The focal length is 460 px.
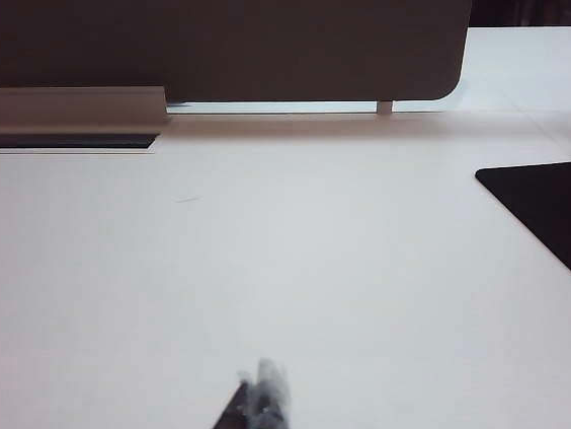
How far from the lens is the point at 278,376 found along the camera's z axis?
0.283m

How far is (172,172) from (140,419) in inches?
13.02

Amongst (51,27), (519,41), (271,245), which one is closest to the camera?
(271,245)

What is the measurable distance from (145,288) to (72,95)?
0.429 metres

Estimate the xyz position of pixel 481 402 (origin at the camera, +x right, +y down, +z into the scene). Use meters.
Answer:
(0.112, 0.107, 0.262)

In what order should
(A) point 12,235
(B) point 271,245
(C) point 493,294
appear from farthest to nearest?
(A) point 12,235, (B) point 271,245, (C) point 493,294

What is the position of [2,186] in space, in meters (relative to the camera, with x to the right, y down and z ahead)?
(-0.317, -0.032, 0.528)

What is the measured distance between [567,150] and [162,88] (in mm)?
541

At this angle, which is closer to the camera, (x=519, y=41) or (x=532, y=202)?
(x=532, y=202)

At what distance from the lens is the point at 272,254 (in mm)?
394

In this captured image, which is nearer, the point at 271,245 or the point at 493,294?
the point at 493,294

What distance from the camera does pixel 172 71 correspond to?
2.211 ft

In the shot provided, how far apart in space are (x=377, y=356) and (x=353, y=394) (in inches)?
1.31

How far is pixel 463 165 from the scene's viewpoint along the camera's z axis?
21.04 inches

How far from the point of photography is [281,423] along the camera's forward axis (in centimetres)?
25.6

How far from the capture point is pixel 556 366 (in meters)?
0.281

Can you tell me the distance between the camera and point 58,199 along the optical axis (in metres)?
0.496

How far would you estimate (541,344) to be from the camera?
0.297m

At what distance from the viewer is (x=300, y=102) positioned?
2.425 ft

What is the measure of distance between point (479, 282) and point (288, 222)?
0.175 m

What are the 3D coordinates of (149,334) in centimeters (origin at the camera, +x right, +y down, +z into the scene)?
(-9.3, 8.2, 31.9)

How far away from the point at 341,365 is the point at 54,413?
0.169 meters
